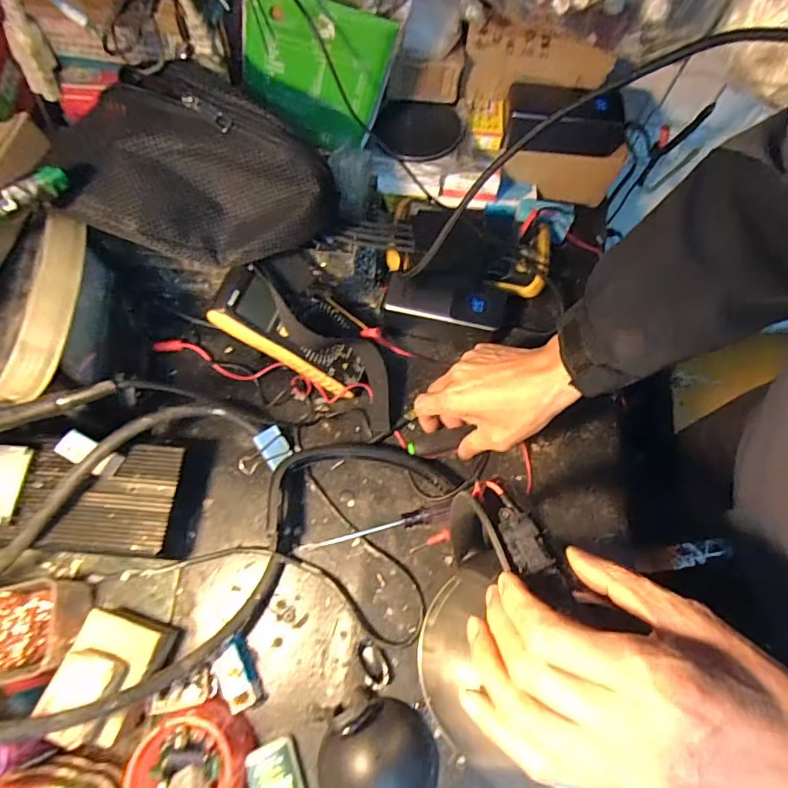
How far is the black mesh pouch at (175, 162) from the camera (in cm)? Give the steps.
Opposite edges: (47, 162), (325, 162)
Physical size ~ 22.5 cm
Apparent size = 325 - 47 = 278 px
Focal length ~ 470 px
Distance from the camera = focal length * physical size / apparent size = 470 * 22.5 / 278 = 38.0 cm
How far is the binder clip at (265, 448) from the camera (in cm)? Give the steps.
Opposite edges: (241, 471), (282, 432)
Physical size ~ 5.7 cm
Apparent size = sqrt((282 - 241)**2 + (471 - 432)**2) = 57 px
Distance from the camera = focal length * physical size / apparent size = 470 * 5.7 / 57 = 47.0 cm
